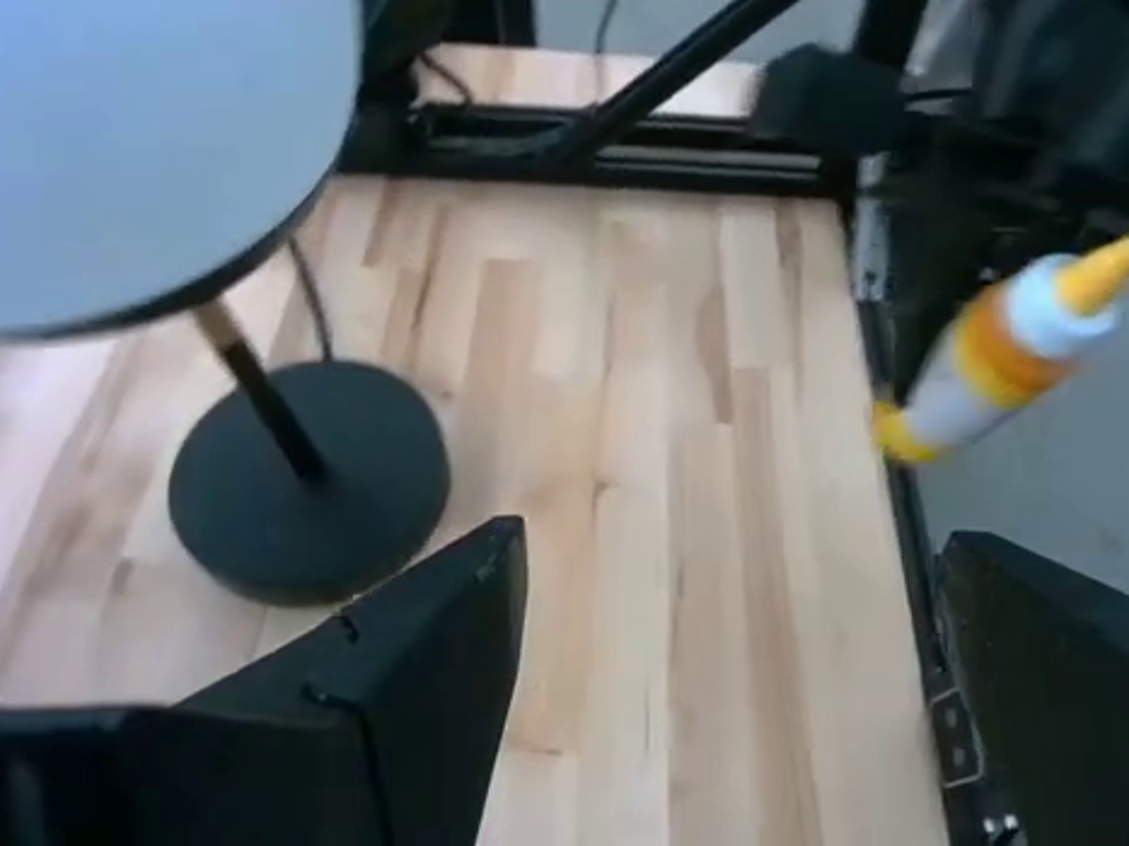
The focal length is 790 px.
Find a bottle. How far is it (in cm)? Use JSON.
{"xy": [1031, 325], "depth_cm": 21.9}
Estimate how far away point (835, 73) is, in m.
0.225
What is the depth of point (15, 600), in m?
0.419
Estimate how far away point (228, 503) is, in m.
0.429
